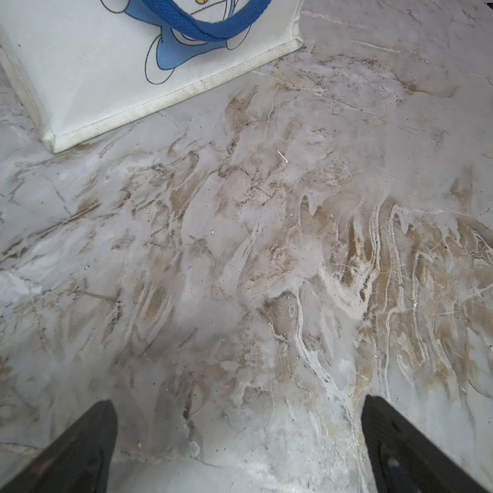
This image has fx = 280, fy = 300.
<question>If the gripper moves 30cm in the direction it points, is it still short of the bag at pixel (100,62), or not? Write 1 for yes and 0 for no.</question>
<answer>0</answer>
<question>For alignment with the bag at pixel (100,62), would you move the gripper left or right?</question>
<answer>Compared with the jaws, the bag at pixel (100,62) is off to the left.</answer>
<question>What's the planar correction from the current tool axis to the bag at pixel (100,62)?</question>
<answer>The sideways and vertical offset from the gripper's axis to the bag at pixel (100,62) is 11.6cm to the left and 11.8cm up.</answer>
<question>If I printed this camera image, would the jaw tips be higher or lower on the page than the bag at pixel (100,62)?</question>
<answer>In the camera image, the jaw tips appear lower than the bag at pixel (100,62).</answer>
